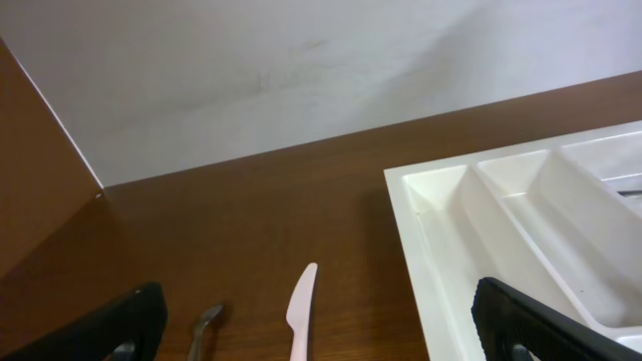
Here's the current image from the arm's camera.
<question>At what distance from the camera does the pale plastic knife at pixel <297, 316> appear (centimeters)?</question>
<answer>Roughly 29.0cm.</answer>
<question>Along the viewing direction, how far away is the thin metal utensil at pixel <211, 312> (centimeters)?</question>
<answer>Roughly 31.1cm.</answer>
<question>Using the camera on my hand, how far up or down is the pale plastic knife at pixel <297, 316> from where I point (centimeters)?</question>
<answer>Down by 16.4cm.</answer>
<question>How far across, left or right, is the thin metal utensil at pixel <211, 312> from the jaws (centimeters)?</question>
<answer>Left by 10.6cm.</answer>
